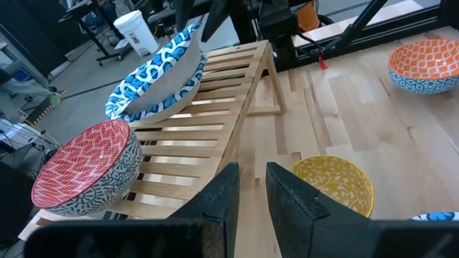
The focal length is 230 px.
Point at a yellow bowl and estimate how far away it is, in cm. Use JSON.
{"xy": [328, 172], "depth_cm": 34.8}
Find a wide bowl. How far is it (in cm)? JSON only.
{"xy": [424, 61], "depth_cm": 44.2}
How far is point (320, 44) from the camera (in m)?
0.610
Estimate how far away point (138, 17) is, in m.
3.404
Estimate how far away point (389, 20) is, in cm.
57.6
